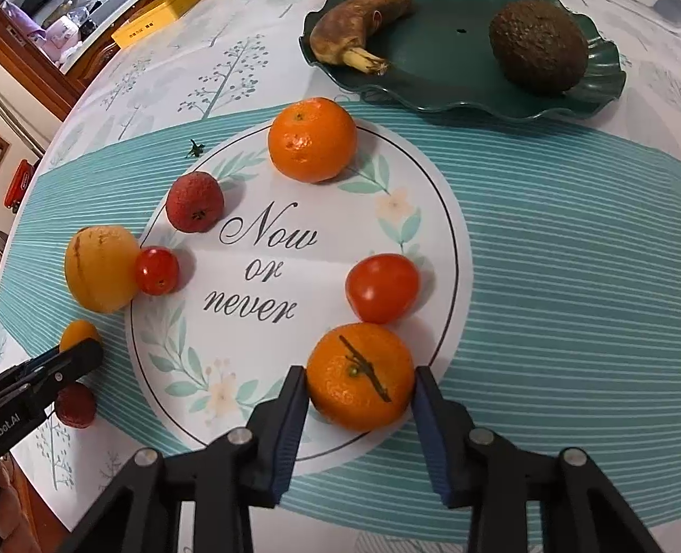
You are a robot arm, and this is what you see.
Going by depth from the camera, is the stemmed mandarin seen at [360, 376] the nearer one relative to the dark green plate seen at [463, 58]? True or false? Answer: true
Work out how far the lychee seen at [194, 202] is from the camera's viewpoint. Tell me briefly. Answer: Maybe 6.1 inches.
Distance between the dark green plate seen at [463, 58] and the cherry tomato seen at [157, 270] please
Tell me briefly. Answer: The distance is about 9.0 inches.
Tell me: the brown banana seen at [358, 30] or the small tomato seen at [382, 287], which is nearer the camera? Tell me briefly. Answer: The small tomato, I think.
